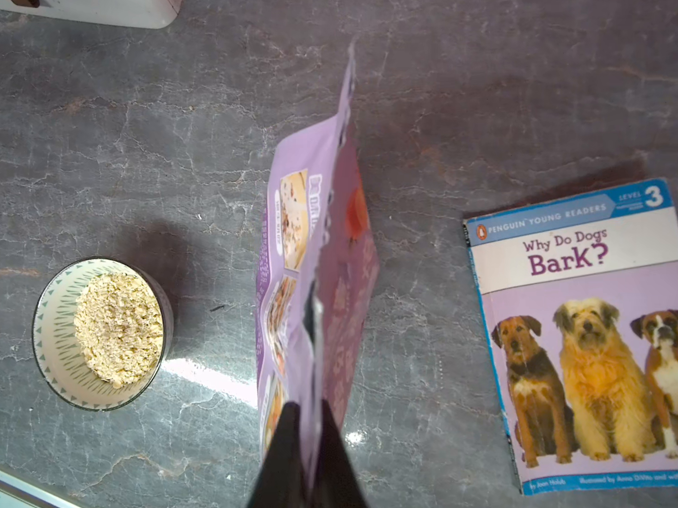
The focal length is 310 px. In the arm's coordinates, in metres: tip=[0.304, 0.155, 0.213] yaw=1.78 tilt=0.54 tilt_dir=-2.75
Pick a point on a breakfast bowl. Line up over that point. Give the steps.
Breakfast bowl: pixel (68, 373)
Going straight down, the gripper lands at: (327, 315)
Gap right in the image ≈ -0.220 m
Gap up in the image ≈ -0.044 m
Image right, in the arm's axes = (cos(yaw), sin(yaw)) = (cos(1.78), sin(1.78)) = (-0.208, 0.978)
Image up, in the arm's axes = (-sin(yaw), cos(yaw)) = (-0.978, -0.208)
Move = gap right × image right + gap up × image up = -0.220 × (-0.208, 0.978) + (-0.044) × (-0.978, -0.208) = (0.089, -0.206) m
New position = tip + move = (0.304, 0.155) + (0.089, -0.206) = (0.393, -0.051) m
Distance to move = √(0.089² + (-0.206)²) = 0.224 m
Lined up before moving (within 0.02 m)? 0.224 ≥ 0.02, so no
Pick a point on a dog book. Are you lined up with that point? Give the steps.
Dog book: pixel (607, 391)
Going straight down, the gripper lands at: (327, 315)
Gap right in the image ≈ 0.234 m
Gap up in the image ≈ -0.053 m
Image right, in the arm's axes = (cos(yaw), sin(yaw)) = (cos(1.78), sin(1.78)) = (-0.208, 0.978)
Image up, in the arm's axes = (-sin(yaw), cos(yaw)) = (-0.978, -0.208)
Move = gap right × image right + gap up × image up = 0.234 × (-0.208, 0.978) + (-0.053) × (-0.978, -0.208) = (0.003, 0.240) m
New position = tip + move = (0.304, 0.155) + (0.003, 0.240) = (0.307, 0.395) m
Distance to move = √(0.003² + 0.240²) = 0.240 m
Lined up (within 0.02 m)? 0.240 ≥ 0.02, so no
